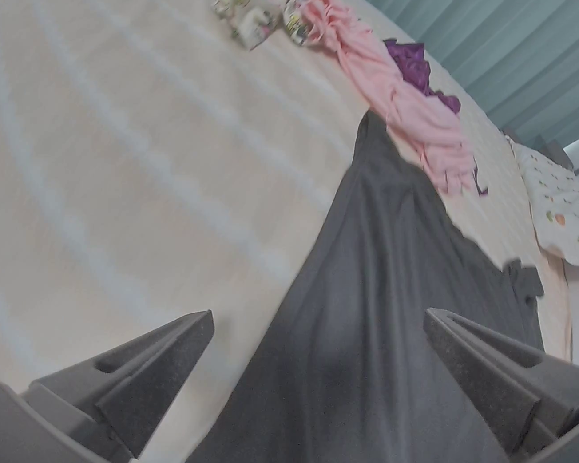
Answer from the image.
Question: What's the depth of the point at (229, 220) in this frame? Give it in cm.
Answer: 16.6

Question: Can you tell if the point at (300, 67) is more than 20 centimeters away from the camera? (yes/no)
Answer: yes

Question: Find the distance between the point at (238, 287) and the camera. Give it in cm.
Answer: 15.4

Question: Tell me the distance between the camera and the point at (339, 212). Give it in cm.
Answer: 19.9

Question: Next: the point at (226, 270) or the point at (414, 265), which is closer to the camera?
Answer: point at (226, 270)

